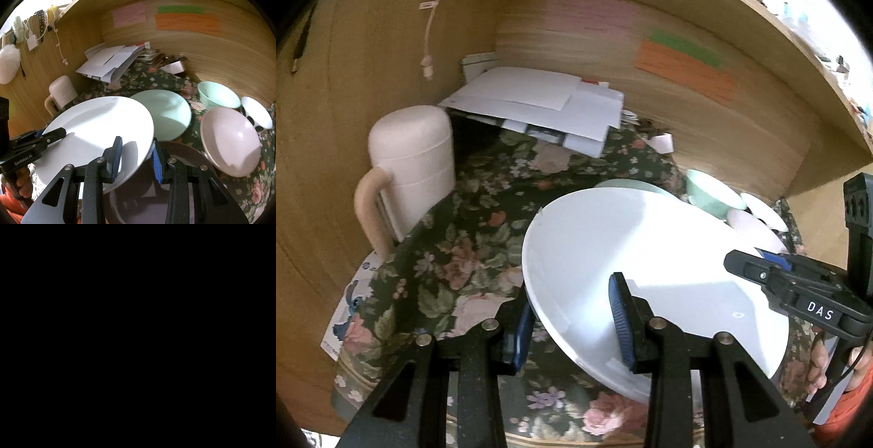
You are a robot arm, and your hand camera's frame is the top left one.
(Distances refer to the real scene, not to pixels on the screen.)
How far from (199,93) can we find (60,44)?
1.560ft

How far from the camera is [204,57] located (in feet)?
0.83

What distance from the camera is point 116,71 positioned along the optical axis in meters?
0.24

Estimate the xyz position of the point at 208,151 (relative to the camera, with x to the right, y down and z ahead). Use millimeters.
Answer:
(129, 64, 145)

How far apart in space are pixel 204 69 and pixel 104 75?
312mm

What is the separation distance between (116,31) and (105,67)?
0.24 m

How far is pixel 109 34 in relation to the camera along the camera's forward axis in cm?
36.0

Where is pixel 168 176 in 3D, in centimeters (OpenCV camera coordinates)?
(2.4, 4.4, 6.3)

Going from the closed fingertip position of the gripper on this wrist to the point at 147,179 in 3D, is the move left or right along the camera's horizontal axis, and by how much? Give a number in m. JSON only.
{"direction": "right", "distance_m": 0.021}

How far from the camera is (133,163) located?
99 mm

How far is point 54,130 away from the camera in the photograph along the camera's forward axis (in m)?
0.14

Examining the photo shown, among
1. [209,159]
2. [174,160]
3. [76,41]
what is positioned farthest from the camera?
[76,41]

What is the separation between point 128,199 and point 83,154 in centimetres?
10.8

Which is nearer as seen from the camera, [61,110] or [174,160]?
[174,160]

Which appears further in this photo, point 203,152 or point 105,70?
point 105,70

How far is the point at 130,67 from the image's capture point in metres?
0.28

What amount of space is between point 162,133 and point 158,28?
330 millimetres

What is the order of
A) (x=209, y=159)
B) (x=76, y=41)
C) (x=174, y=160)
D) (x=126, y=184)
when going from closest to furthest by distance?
(x=174, y=160) → (x=209, y=159) → (x=126, y=184) → (x=76, y=41)

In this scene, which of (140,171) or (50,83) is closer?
(140,171)

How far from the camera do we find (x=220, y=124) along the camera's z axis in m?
0.18

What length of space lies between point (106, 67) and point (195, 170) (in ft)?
0.90

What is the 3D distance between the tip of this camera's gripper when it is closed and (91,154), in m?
0.07

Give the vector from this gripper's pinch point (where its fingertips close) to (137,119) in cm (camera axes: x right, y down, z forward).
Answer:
(0.2, -3.0, 0.9)

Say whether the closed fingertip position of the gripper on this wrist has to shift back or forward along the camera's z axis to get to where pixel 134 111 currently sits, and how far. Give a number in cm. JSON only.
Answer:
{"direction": "forward", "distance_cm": 2.2}

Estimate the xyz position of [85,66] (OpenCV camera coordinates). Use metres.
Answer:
(-0.175, -0.168, 0.321)

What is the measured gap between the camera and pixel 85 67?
31.4 cm

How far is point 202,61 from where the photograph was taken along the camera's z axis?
0.27 meters
